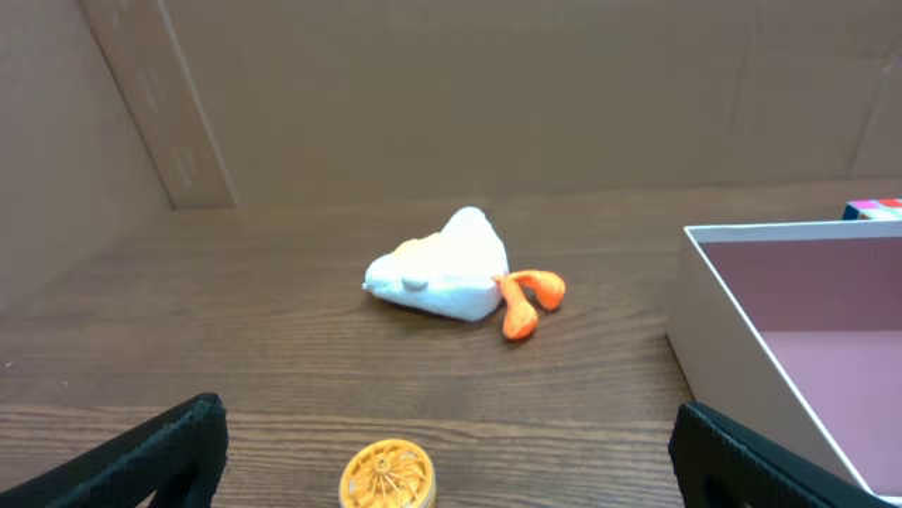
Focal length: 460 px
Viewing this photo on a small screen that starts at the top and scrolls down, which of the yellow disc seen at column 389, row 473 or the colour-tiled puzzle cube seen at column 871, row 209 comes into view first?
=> The colour-tiled puzzle cube.
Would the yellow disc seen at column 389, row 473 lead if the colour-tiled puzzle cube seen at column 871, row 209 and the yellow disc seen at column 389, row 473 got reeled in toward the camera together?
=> Yes.
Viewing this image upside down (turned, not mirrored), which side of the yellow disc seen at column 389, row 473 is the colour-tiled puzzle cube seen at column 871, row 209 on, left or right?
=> Left.
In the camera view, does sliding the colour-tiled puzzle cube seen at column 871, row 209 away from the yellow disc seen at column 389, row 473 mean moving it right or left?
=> Right.
